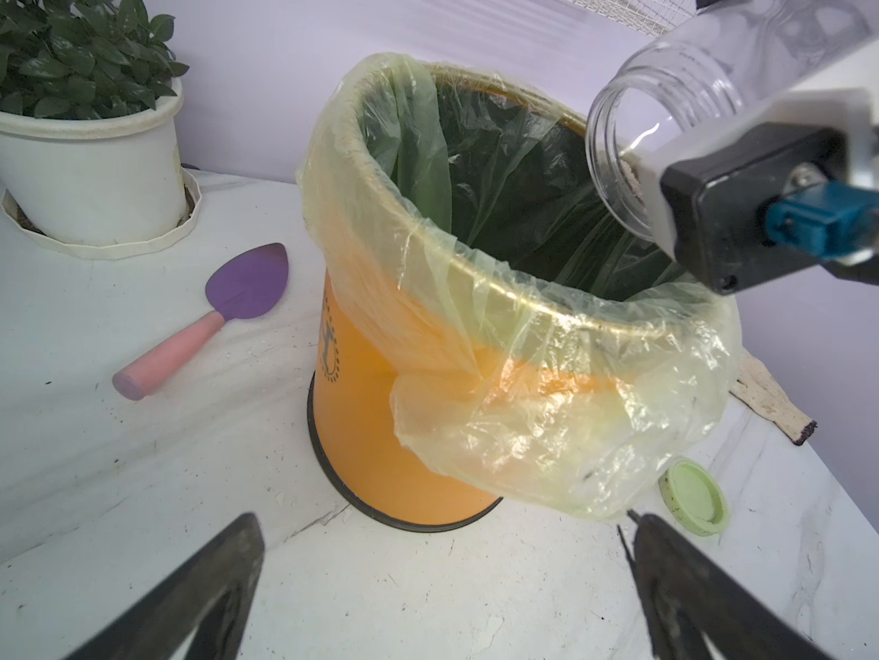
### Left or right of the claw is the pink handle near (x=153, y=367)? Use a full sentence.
Compared with the jaws, the pink handle near (x=153, y=367) is off to the left.

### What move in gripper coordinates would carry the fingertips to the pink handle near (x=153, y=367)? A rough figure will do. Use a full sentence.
Move the gripper 24 centimeters left, 8 centimeters down and 19 centimeters forward.

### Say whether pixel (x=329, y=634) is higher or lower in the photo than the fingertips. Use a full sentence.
Pixel (x=329, y=634) is lower in the photo.

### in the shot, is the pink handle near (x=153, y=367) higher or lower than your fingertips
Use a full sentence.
In the shot, the pink handle near (x=153, y=367) appears higher than the fingertips.

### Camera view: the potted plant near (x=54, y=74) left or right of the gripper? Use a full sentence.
To bring the tool in line with the potted plant near (x=54, y=74), nudge it left.

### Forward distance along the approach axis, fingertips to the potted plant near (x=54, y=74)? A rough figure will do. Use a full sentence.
The forward offset of the potted plant near (x=54, y=74) from the gripper's fingertips along the approach axis is 26 centimeters.

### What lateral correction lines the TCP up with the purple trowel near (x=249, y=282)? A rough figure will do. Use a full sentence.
Measured sideways from the fingers, the position of the purple trowel near (x=249, y=282) is 23 centimeters left.

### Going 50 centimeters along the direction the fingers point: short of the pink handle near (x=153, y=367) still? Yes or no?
no

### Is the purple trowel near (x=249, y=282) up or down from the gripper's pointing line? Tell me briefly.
It's down in the gripper's frame.

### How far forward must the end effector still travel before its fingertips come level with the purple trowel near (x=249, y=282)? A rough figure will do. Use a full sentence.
The purple trowel near (x=249, y=282) lies ahead of the gripper tips, along the gripper axis, by 32 centimeters.

